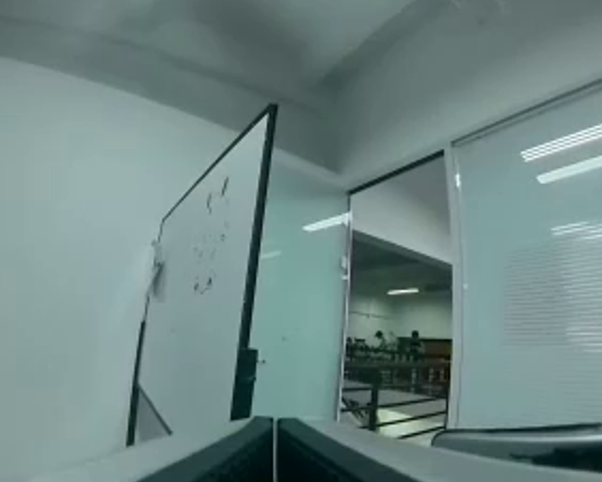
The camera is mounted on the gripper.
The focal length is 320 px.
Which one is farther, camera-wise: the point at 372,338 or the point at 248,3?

The point at 372,338

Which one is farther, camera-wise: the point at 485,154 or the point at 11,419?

The point at 485,154

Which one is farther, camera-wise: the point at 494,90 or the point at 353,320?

The point at 353,320

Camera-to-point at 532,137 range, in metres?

1.54 meters

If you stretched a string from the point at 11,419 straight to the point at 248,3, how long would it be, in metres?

3.11 meters

